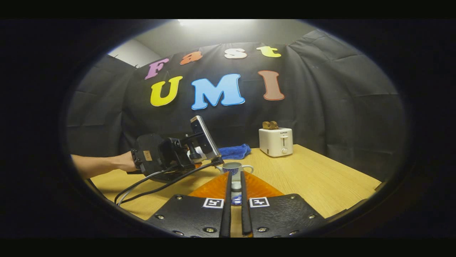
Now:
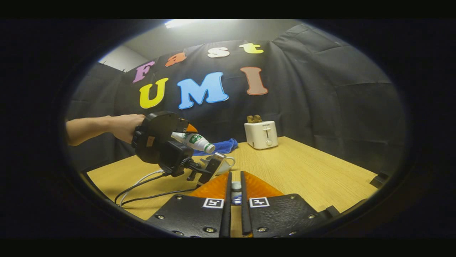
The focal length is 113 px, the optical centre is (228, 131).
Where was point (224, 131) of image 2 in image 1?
[237, 135]
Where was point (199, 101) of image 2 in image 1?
[214, 103]
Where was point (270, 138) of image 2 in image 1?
[286, 146]
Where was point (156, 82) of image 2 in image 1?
[170, 80]
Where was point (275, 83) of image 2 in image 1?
[292, 89]
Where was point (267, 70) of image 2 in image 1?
[285, 75]
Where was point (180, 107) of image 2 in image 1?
[193, 107]
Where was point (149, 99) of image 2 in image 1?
[161, 96]
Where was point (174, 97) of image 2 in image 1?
[188, 97]
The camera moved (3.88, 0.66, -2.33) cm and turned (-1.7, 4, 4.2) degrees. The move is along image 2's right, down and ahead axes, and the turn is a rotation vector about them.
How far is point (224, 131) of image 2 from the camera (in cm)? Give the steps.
Same point in image 1: (237, 135)
Lens distortion: small
Corrected for the turn = (237, 135) rotated by (1.7, -4, -4.2) degrees = (229, 131)
Disparity in x = 229 − 224 = 5 px, too small to triangulate
Depth by eye ≈ 77.4 cm
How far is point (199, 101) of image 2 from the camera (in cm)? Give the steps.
Same point in image 1: (214, 103)
Lens distortion: too large to triangulate
Depth by eye ≈ 74.1 cm
